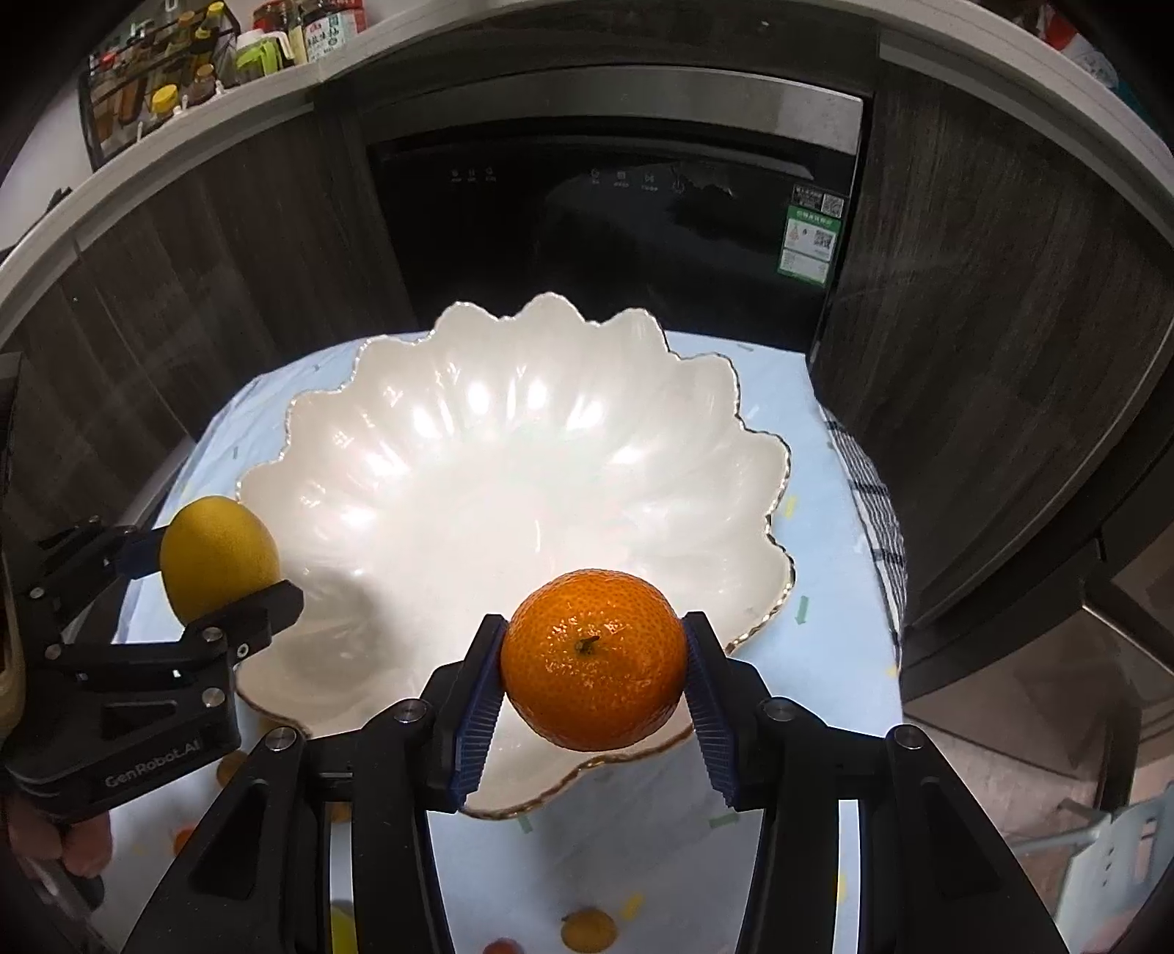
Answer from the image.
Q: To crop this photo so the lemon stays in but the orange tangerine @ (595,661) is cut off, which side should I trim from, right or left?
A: Right
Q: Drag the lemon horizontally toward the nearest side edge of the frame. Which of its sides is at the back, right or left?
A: Right
